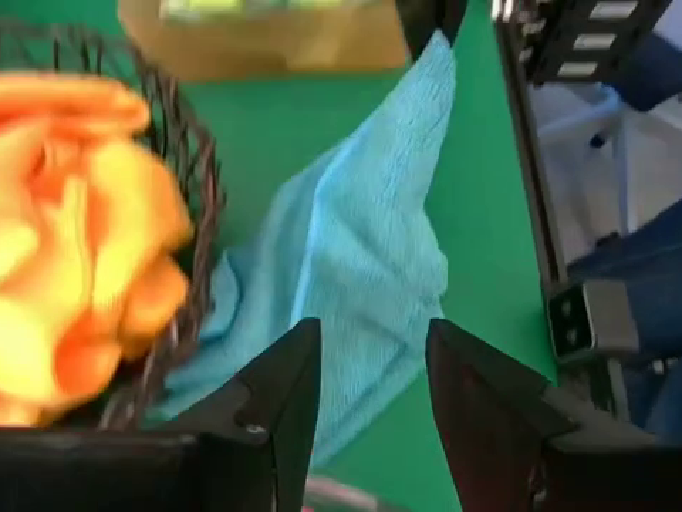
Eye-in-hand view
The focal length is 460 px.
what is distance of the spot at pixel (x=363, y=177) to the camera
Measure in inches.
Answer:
10.3
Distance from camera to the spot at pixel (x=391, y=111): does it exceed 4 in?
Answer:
yes
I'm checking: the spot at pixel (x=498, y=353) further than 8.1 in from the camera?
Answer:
no
